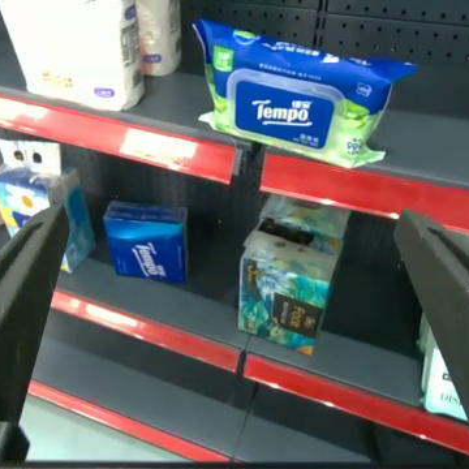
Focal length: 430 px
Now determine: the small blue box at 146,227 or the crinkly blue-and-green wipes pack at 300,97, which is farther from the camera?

small blue box

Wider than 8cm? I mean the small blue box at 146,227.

Yes

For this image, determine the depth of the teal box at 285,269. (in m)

0.61

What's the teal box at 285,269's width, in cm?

14

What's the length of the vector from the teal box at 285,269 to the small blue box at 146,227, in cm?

28

